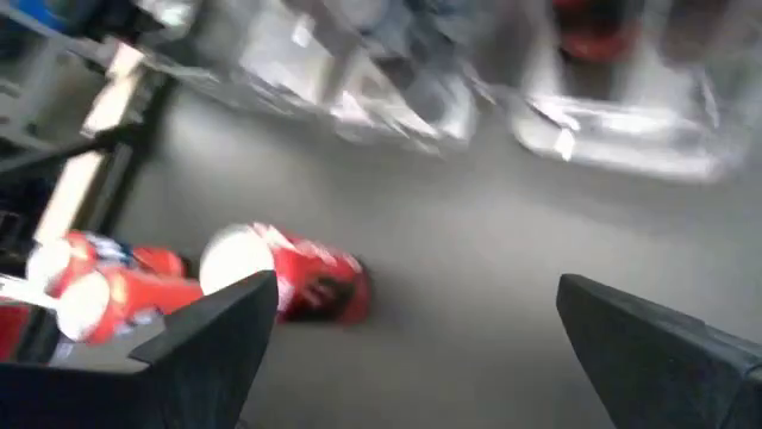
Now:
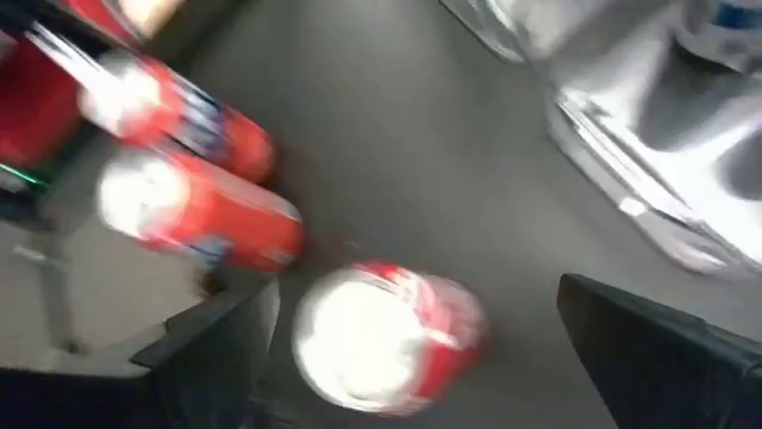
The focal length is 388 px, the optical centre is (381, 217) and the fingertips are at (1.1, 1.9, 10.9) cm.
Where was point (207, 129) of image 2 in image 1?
[119, 257]
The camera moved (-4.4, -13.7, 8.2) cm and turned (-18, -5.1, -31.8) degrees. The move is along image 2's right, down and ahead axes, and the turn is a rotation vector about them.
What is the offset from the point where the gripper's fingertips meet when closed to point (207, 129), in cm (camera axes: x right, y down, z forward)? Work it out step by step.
Same point in image 1: (119, 257)
Lens distortion: small
Without the rotation = (119, 257) rotated by (18, 5.1, 31.8) degrees = (200, 1)
Parallax in y = 1 − 129 = -128 px
Pixels from centre = 1 − 217 = -216 px
Depth = (focal length × move down − pixels from centre × move ahead) / parallax = (388 × (-13.7) − (-216) × 8.2) / (-128) = (-5315.6 − (-1771.2)) / (-128) = -3544.4 / (-128) = 27.7 cm
Right of the camera = (x − centre x) × depth / focal length = (207 − 381) × 27.7 / 388 = -12.4 cm
Down from the camera = (y − centre y) × depth / focal length = (129 − 217) × 27.7 / 388 = -6.3 cm
From the fingertips = (right, down, depth) − fingertips = (-12.4, -6.3, 27.7) − (1.1, 1.9, 10.9) = (-13.5, -8.2, 16.8) cm
Between the fingers? no
